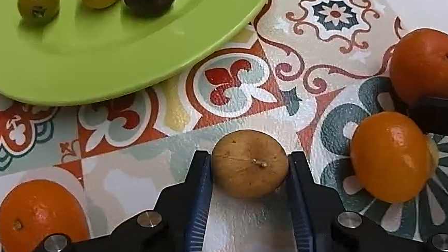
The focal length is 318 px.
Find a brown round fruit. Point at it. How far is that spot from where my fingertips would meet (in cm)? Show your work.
Where the fingertips would meet: at (248, 162), depth ≈ 13.1 cm
Brown round fruit: at (249, 166), depth ≈ 10.8 cm
Forward = object depth − fingertip depth = 10.8 − 13.1 = -2.3 cm
Right of the fingertips ≈ 0.0 cm
Down from the fingertips ≈ -0.5 cm
Distance = √(forward² + right² + down²) = √((-2.3)² + 0.0² + (-0.5)²) = 2.4 cm
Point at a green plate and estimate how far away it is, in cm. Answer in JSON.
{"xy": [200, 38], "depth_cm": 14.3}
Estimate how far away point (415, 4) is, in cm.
19.1
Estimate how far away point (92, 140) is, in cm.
13.5
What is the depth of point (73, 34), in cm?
16.1
